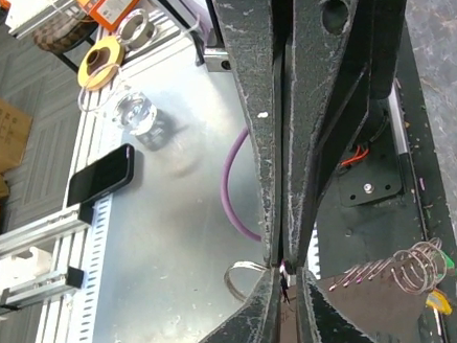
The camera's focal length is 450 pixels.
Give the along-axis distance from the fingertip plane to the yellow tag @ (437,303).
129 millimeters.
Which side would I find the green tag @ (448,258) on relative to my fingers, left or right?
Right.
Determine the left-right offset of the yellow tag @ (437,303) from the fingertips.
Right: 138 millimeters.
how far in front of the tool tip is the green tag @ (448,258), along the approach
169 millimeters.
